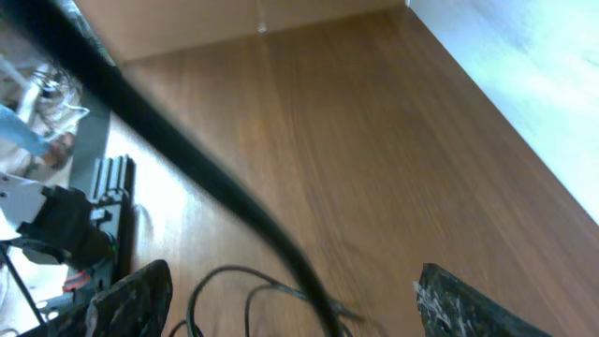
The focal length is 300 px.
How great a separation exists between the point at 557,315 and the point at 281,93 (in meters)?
0.609

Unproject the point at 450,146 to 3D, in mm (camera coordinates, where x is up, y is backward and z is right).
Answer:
(40, -578, 294)

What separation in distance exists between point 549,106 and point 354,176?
1.134 ft

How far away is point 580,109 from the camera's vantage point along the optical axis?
45.9cm

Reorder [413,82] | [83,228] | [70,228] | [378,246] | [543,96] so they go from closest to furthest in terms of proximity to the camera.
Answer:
[70,228] < [83,228] < [378,246] < [543,96] < [413,82]

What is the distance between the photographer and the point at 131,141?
642 millimetres

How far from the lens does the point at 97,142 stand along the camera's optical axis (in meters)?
0.647

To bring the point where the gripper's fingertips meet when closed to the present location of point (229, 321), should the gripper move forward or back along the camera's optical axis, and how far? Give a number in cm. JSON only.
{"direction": "forward", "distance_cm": 33.4}

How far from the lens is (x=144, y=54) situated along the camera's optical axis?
31.93 inches

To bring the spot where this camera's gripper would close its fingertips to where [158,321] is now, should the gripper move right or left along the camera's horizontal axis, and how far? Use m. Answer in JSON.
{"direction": "left", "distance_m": 0.038}

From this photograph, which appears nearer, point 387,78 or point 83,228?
point 83,228

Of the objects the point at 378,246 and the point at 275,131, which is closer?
the point at 378,246

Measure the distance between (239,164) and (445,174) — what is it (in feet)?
1.256

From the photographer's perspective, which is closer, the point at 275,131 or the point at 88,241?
the point at 88,241

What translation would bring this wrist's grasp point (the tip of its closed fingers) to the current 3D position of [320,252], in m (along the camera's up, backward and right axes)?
(-0.098, -0.383, 0.038)

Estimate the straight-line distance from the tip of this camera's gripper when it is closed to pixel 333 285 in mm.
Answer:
383

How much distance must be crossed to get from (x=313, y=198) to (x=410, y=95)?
33.6 cm

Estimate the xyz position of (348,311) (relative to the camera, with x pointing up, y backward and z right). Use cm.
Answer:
(-20.2, -42.6, 7.3)

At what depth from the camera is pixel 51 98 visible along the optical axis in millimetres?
2047

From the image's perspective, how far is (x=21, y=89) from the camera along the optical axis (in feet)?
6.808

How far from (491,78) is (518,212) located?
11.36 inches

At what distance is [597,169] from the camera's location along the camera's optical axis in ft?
1.493

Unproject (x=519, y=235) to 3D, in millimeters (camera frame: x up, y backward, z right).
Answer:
(-106, -470, 349)

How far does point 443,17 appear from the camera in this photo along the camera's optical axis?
728 mm

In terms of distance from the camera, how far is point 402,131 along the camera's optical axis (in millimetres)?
608

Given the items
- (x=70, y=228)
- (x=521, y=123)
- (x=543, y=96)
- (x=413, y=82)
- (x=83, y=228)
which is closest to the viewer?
(x=70, y=228)

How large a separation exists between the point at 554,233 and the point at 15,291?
840 millimetres
